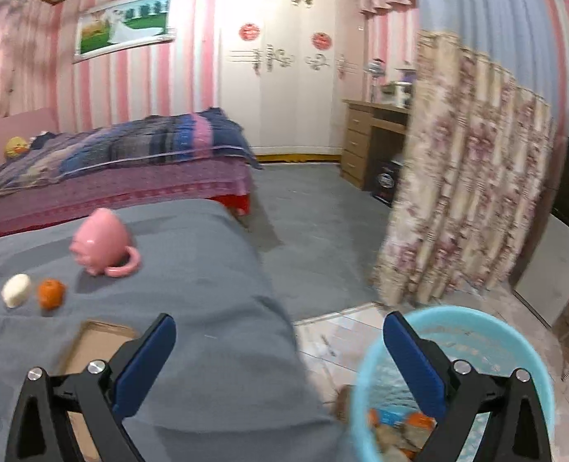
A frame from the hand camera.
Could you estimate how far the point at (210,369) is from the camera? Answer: 7.4 inches.
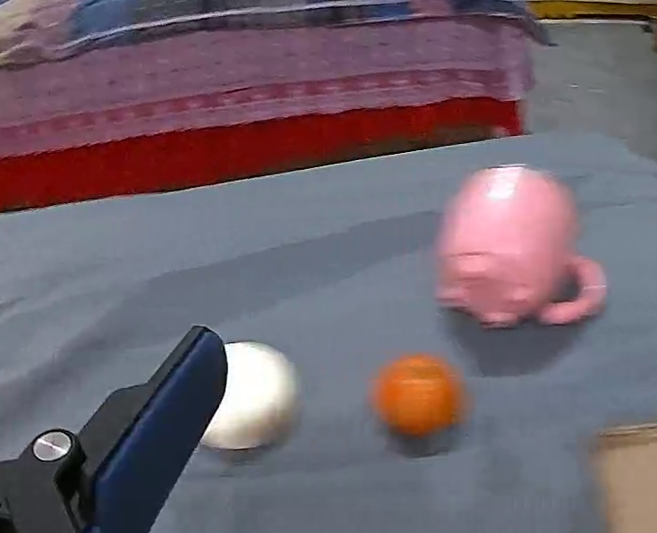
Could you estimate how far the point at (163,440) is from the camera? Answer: 3.6 inches.
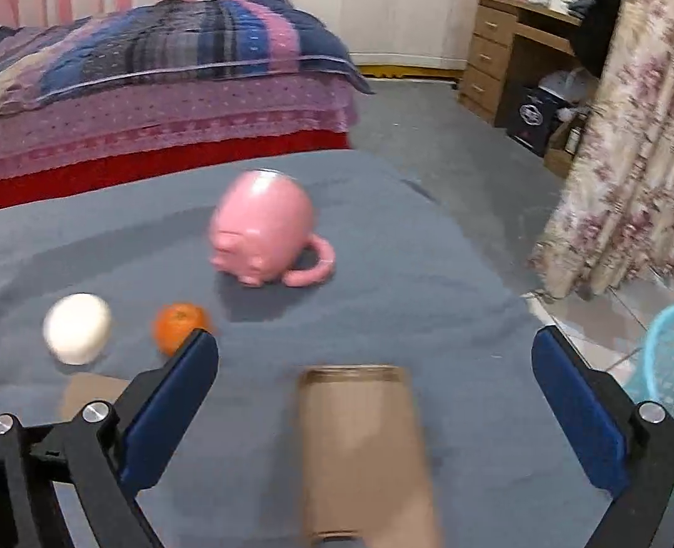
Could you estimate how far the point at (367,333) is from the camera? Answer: 11.2 inches.
